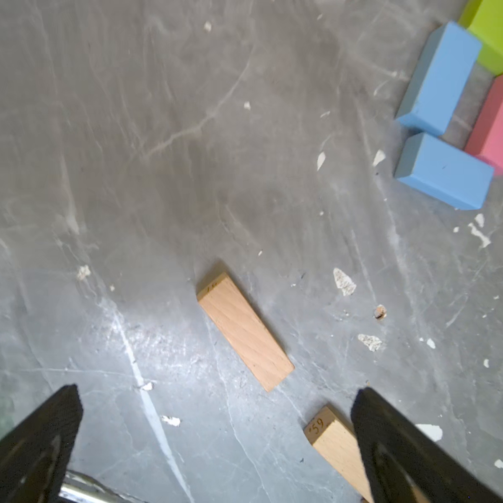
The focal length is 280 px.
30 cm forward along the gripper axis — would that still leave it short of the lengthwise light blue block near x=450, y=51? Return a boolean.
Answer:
False
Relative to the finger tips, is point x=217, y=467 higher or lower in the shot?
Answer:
Lower
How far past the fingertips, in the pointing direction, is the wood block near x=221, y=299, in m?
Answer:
0.079 m
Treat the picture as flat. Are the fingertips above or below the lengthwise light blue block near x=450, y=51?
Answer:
Below
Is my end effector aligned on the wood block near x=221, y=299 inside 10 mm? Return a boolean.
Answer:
False
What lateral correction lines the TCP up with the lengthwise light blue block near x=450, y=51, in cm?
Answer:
Right 15.7 cm
